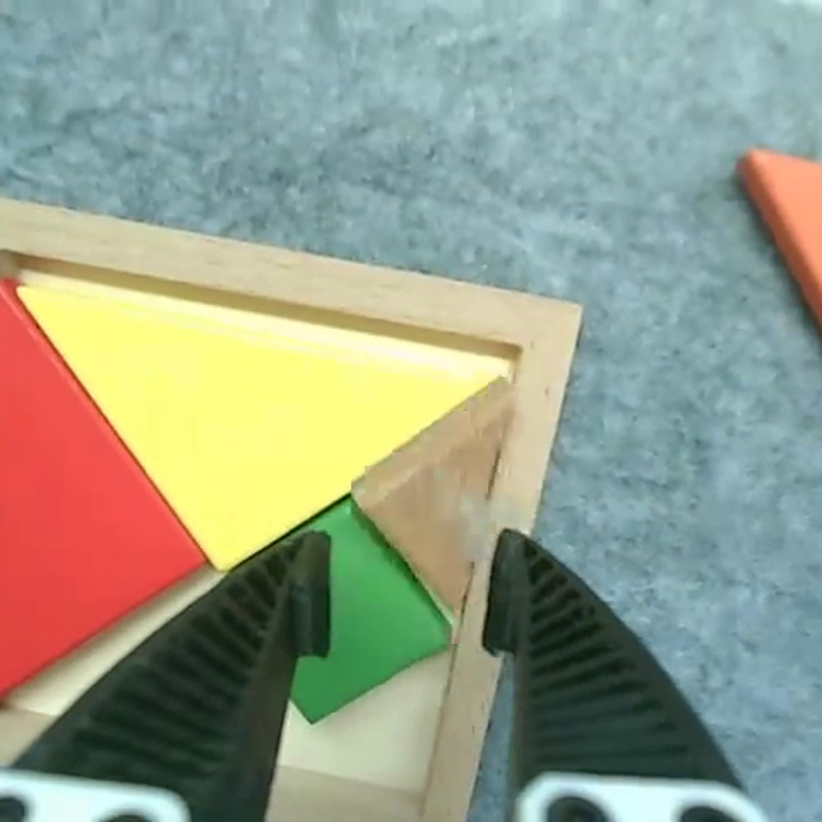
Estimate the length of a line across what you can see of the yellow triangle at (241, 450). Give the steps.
True size ~ 5.1 cm
Endpoints: (221, 569), (265, 318)
Size in pixels = sqrt((265 - 221)**2 + (569 - 318)**2) = 255 px
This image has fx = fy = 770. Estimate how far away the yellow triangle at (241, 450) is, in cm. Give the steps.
Distance from the camera = focal length * true size / size in pixels = 770 * 5.1 / 255 = 15.4 cm
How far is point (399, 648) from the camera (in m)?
0.155
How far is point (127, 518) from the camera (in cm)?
15.5
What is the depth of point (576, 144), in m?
0.145
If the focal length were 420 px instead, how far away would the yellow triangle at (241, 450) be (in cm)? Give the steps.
Distance from the camera = focal length * true size / size in pixels = 420 * 5.1 / 255 = 8.4 cm
